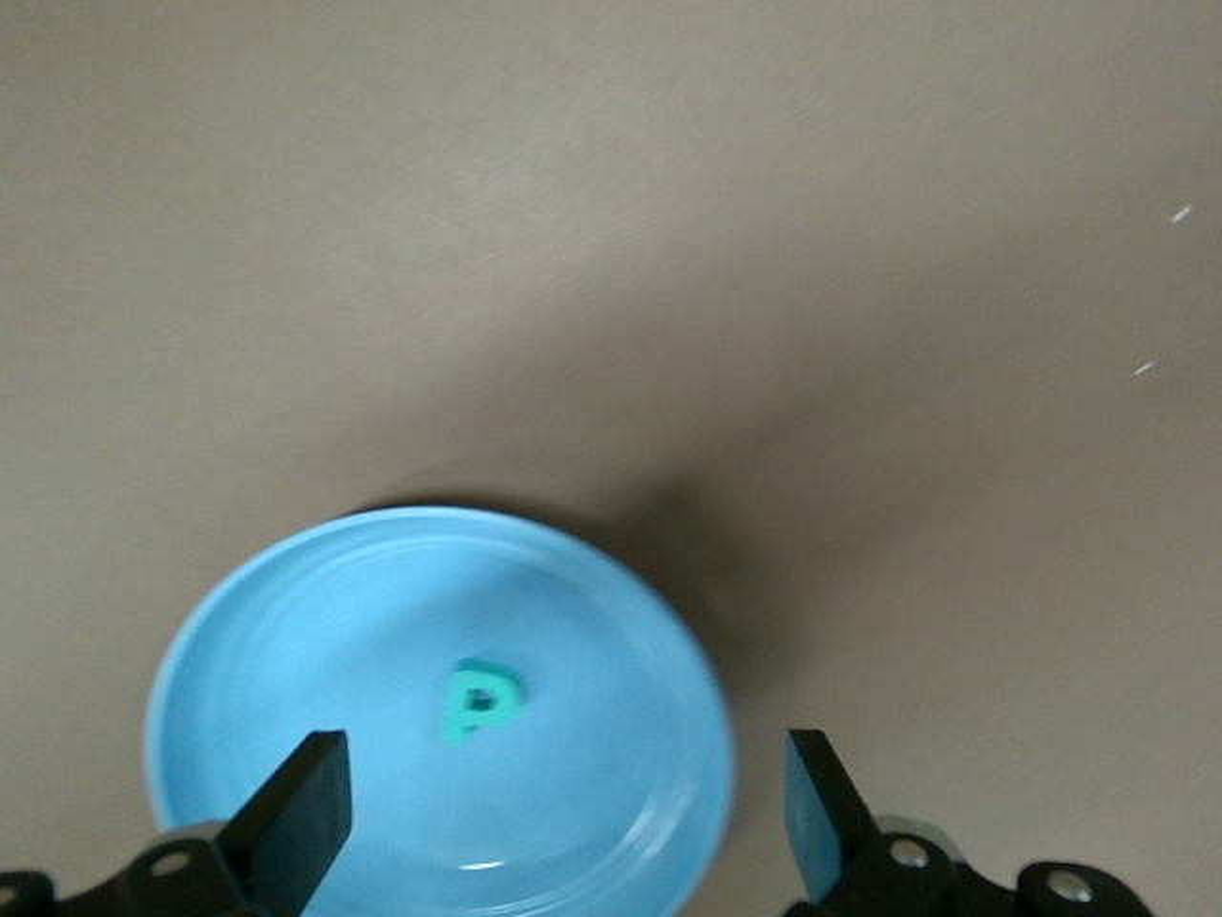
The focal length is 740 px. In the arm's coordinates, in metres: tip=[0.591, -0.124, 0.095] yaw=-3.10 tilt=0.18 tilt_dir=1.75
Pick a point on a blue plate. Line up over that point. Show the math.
Blue plate: at (631, 631)
Going straight down, the gripper lands at: (579, 584)
Gap right in the picture ≈ 0.017 m
Gap up in the picture ≈ -0.019 m
Picture right, in the arm's axes = (cos(yaw), sin(yaw)) = (cos(-3.10), sin(-3.10)) = (-0.999, -0.042)
Picture up, in the arm's axes = (-sin(yaw), cos(yaw)) = (0.042, -0.999)
Move = gap right × picture right + gap up × picture up = 0.017 × (-0.999, -0.042) + (-0.019) × (0.042, -0.999) = (-0.018, 0.018) m
Goal = tip + move = (0.591, -0.124) + (-0.018, 0.018) = (0.573, -0.106) m
Length of the move = √((-0.018)² + 0.018²) = 0.025 m
Lined up before moving (within 0.02 m)? 0.025 ≥ 0.02, so no
